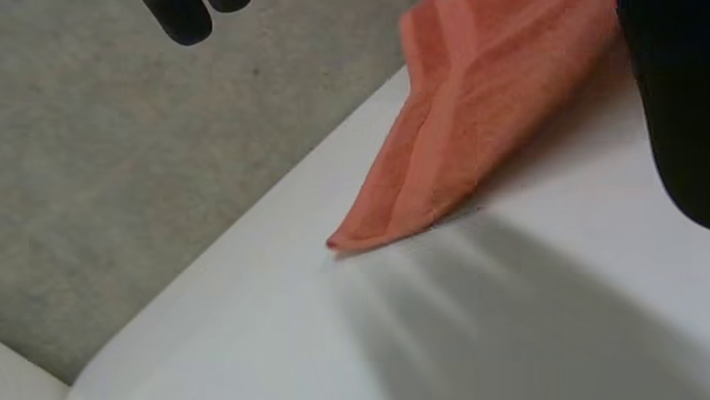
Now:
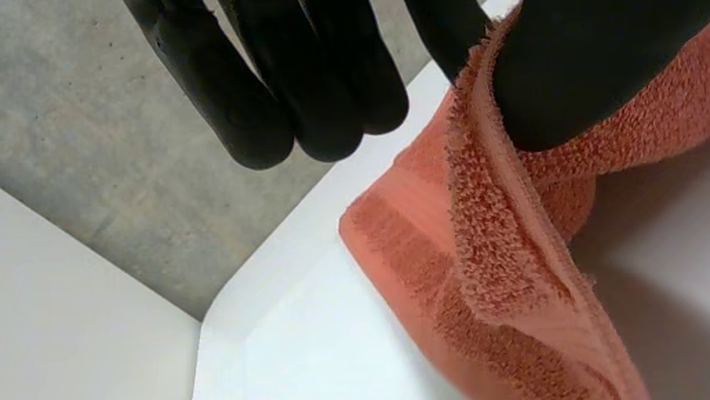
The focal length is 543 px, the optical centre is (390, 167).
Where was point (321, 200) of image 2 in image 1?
[209, 268]
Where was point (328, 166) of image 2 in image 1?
[225, 228]
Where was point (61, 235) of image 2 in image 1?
out of view
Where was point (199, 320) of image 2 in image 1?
[68, 384]
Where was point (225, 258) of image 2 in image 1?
[106, 318]
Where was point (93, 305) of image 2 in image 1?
out of view
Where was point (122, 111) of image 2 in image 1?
out of view
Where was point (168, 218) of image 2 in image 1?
[44, 275]
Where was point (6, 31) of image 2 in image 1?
out of view
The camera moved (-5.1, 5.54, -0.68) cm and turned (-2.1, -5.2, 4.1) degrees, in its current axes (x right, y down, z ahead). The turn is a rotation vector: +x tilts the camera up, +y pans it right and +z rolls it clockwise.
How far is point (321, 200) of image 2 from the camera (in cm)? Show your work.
Match in image 1: (209, 268)
Lens distortion: small
Corrected for the turn = (209, 268) rotated by (2.1, 5.2, -4.1) degrees = (270, 256)
Shift in y = 256 - 200 = 56 px
Pixels from centre = 256 - 167 = 89 px
Depth = (focal length · move down - pixels from centre · move ahead) / shift = (543 · 5.54 - 89 · (-0.68)) / 56 = (3008.22 - (-60.52)) / 56 = 3068.74 / 56 = 54.8 cm
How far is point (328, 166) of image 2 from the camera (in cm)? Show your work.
Match in image 1: (225, 228)
Lens distortion: small
Corrected for the turn = (225, 228) rotated by (2.1, 5.2, -4.1) degrees = (282, 216)
Shift in y = 216 - 166 = 50 px
Pixels from centre = 216 - 167 = 49 px
Depth = (focal length · move down - pixels from centre · move ahead) / shift = (543 · 5.54 - 49 · (-0.68)) / 50 = (3008.22 - (-33.32)) / 50 = 3041.54 / 50 = 60.8 cm
